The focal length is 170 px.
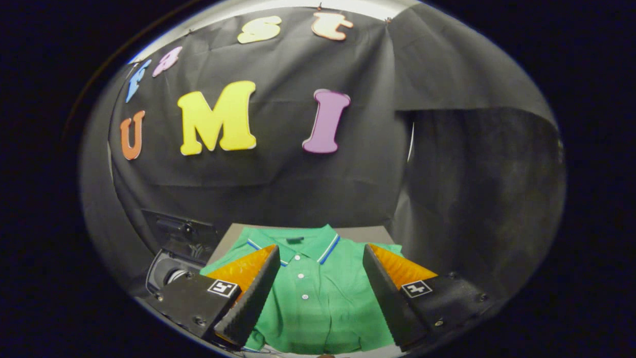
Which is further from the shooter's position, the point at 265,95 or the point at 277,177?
the point at 277,177

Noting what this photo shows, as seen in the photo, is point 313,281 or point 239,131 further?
point 239,131

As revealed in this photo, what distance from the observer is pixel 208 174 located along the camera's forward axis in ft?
2.015

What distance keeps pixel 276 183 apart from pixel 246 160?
0.169 meters

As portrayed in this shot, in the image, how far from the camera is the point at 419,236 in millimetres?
534

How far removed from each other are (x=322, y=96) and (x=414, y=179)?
0.529 m

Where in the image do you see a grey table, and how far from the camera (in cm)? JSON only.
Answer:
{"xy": [371, 234], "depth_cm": 35.3}

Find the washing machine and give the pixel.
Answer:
(169, 270)

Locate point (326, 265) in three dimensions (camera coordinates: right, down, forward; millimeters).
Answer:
(12, 160, 233)

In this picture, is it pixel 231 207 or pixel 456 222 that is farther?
pixel 231 207

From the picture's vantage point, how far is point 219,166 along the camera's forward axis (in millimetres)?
611

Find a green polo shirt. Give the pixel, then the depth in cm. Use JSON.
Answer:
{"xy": [315, 297], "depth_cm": 16.6}

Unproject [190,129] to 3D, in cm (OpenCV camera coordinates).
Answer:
(-55.0, -24.7, 51.4)

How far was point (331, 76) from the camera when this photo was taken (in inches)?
21.06

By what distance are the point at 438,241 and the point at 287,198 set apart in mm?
651

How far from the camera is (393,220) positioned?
699mm

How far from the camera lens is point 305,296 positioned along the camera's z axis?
16.7 centimetres

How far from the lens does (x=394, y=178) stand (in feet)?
2.195

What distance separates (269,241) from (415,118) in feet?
2.321

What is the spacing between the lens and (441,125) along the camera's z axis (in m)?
0.421
